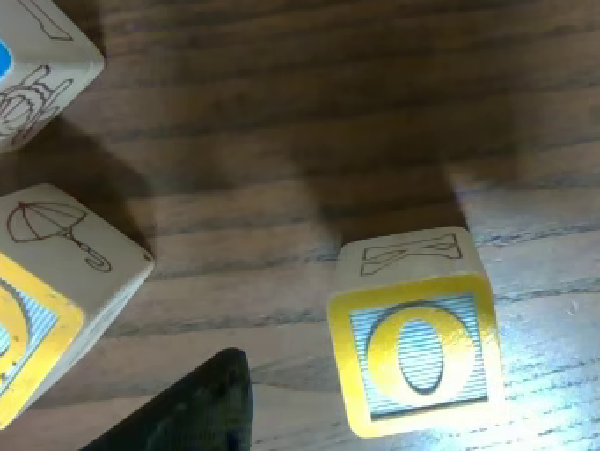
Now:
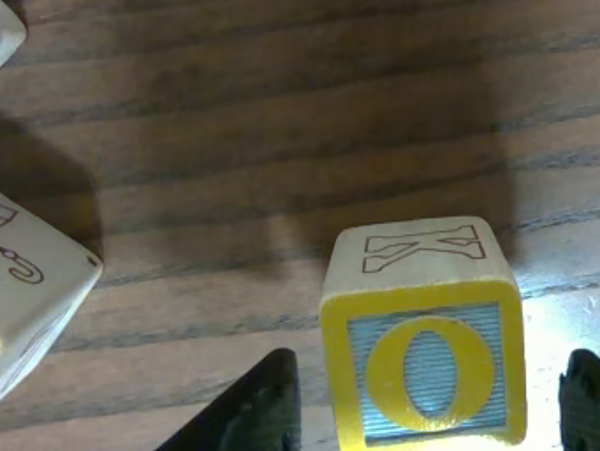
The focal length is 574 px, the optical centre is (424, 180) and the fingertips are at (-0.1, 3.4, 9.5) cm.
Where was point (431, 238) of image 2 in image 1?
[419, 246]
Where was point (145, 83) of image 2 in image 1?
[200, 108]
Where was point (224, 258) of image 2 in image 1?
[258, 258]
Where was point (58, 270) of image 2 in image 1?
[121, 263]
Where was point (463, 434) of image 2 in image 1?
[451, 407]
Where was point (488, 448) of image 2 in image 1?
[474, 420]
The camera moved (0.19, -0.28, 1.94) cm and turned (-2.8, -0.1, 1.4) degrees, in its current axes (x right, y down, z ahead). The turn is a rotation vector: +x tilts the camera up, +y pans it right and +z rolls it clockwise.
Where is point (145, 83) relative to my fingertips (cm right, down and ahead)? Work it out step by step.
Match in image 1: (200, 108)
Lens distortion: small
With the camera's turn undone = (200, 108) rotated by (2.8, 0.1, -1.4) degrees = (198, 85)
Parallax in x = 198 − 145 = 53 px
Pixels from centre = 198 − 424 = -226 px
Depth = (focal length × move right − pixels from centre × move ahead) / parallax = (574 × 0.19 − (-226) × 1.94) / 53 = (109.06 − (-438.44)) / 53 = 547.5 / 53 = 10.3 cm
Right of the camera = (x − centre x) × depth / focal length = (145 − 424) × 10.3 / 574 = -5.0 cm
Down from the camera = (y − centre y) × depth / focal length = (83 − 180) × 10.3 / 574 = -1.7 cm
From the fingertips = (right, down, depth) − fingertips = (-5.0, -1.7, 10.3) − (-0.1, 3.4, 9.5) = (-4.9, -5.1, 0.8) cm
If I closed now, would that point be between the fingertips? no
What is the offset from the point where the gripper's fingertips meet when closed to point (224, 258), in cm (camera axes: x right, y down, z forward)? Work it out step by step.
Match in image 1: (258, 258)
Lens distortion: small
With the camera's turn undone = (258, 258) rotated by (2.8, 0.1, -1.4) degrees = (262, 234)
Parallax in x = 262 − 224 = 38 px
Pixels from centre = 262 − 424 = -162 px
Depth = (focal length × move right − pixels from centre × move ahead) / parallax = (574 × 0.19 − (-162) × 1.94) / 38 = (109.06 − (-314.28)) / 38 = 423.34 / 38 = 11.1 cm
Right of the camera = (x − centre x) × depth / focal length = (224 − 424) × 11.1 / 574 = -3.9 cm
Down from the camera = (y − centre y) × depth / focal length = (258 − 180) × 11.1 / 574 = 1.5 cm
From the fingertips = (right, down, depth) − fingertips = (-3.9, 1.5, 11.1) − (-0.1, 3.4, 9.5) = (-3.8, -1.9, 1.6) cm
If I closed now, would that point be between the fingertips? no
